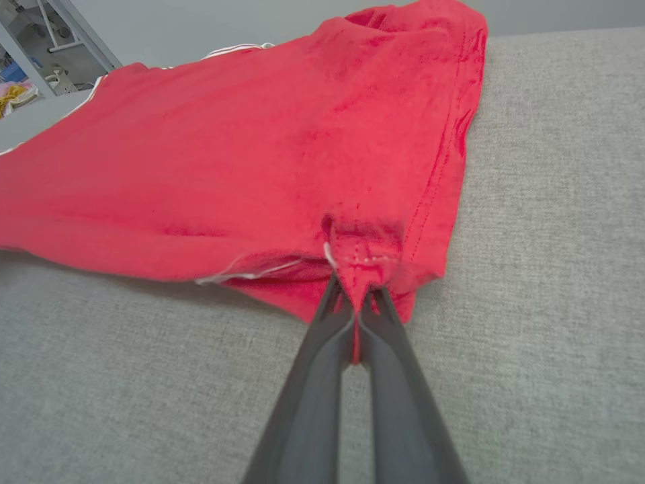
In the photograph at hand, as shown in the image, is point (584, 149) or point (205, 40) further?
point (205, 40)

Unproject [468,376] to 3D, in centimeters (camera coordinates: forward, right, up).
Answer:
(11.4, 5.2, -4.8)

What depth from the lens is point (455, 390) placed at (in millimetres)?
113

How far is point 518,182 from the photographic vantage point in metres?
0.149

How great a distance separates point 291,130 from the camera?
0.676ft

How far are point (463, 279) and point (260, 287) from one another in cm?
8.7

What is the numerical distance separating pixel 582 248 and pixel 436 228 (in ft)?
0.190

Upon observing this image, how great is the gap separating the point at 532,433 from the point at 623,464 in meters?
0.026

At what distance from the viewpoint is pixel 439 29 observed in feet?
0.646

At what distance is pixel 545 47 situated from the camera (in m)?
0.211

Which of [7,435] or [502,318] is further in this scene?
[7,435]

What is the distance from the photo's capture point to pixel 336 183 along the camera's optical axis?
0.158 meters

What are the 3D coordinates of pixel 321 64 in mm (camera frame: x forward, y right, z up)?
(245, -1, 133)

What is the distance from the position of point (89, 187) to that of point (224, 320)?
154 millimetres

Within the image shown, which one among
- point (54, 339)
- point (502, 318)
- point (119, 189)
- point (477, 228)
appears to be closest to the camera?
point (502, 318)

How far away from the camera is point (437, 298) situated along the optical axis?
132 mm

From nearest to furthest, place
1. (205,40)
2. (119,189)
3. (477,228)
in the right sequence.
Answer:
(477,228), (119,189), (205,40)

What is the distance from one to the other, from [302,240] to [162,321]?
0.274 ft

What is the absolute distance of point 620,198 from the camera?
13.0 centimetres

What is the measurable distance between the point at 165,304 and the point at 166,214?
51mm

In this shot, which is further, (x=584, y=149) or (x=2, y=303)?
(x=2, y=303)

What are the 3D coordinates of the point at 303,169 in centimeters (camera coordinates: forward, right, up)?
(17.8, -1.0, 3.9)

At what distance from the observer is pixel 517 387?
4.24 inches
